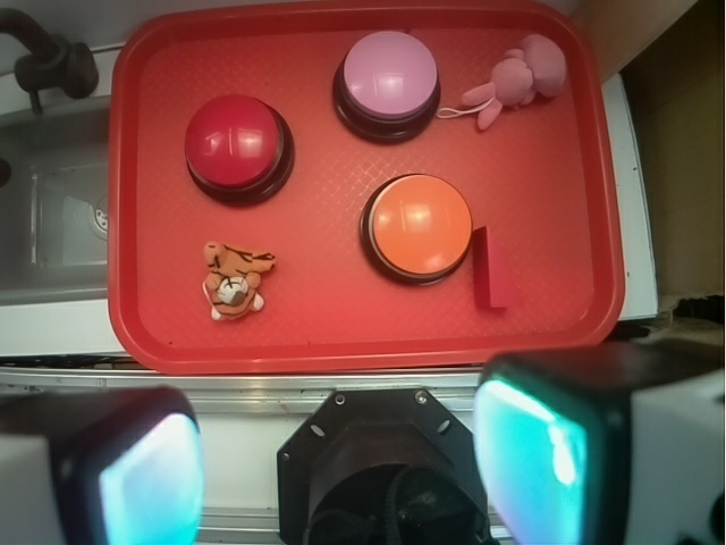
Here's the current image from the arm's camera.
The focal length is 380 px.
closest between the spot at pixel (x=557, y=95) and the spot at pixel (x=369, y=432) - the spot at pixel (x=369, y=432)
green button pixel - green button not found
